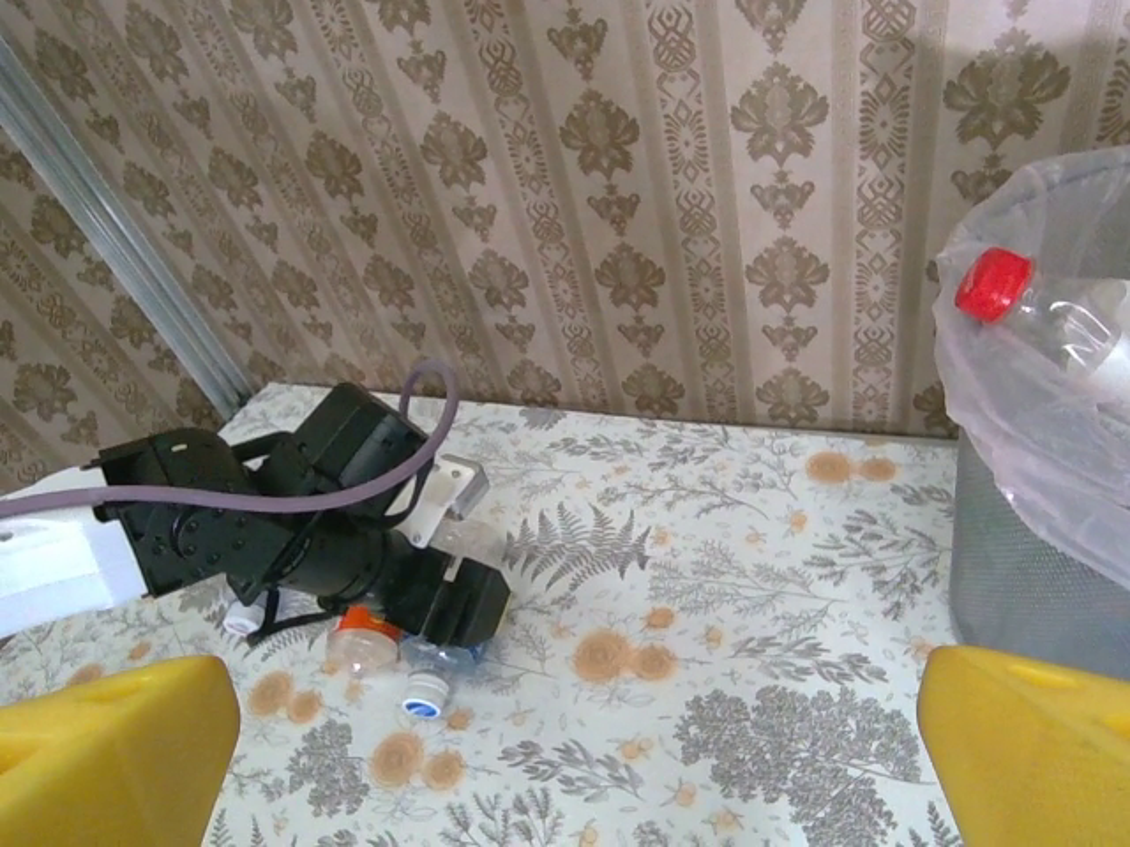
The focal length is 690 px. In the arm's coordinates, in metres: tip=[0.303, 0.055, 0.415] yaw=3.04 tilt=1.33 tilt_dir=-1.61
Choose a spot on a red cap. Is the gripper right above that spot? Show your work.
Red cap: pixel (998, 277)
Spot straight below the gripper: below the picture
Gap right in the picture ≈ 0.162 m
Gap up in the picture ≈ 0.204 m
Picture right, in the arm's axes = (cos(yaw), sin(yaw)) = (cos(3.04), sin(3.04)) = (-0.995, 0.101)
Picture up, in the arm's axes = (-sin(yaw), cos(yaw)) = (-0.101, -0.995)
Move = gap right × picture right + gap up × picture up = 0.162 × (-0.995, 0.101) + 0.204 × (-0.101, -0.995) = (-0.182, -0.187) m
Goal = tip + move = (0.303, 0.055) + (-0.182, -0.187) = (0.121, -0.132) m
Length of the move = √((-0.182)² + (-0.187)²) = 0.261 m
Lined up (within 0.02 m)? 0.261 ≥ 0.02, so no
